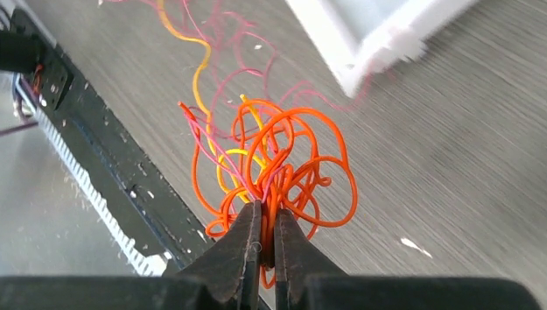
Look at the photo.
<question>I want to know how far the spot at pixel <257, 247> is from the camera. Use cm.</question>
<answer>About 10.1 centimeters from the camera.</answer>
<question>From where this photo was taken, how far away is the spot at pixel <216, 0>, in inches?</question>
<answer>16.0 inches or so.</answer>
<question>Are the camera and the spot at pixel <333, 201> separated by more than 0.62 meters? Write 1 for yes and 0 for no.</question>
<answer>0</answer>
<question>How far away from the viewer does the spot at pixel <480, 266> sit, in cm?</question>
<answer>Close to 27.3 centimeters.</answer>
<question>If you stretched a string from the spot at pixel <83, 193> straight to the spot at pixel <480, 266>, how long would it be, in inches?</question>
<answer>Looks like 19.9 inches.</answer>
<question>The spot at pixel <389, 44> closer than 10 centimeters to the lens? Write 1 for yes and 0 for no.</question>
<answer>0</answer>
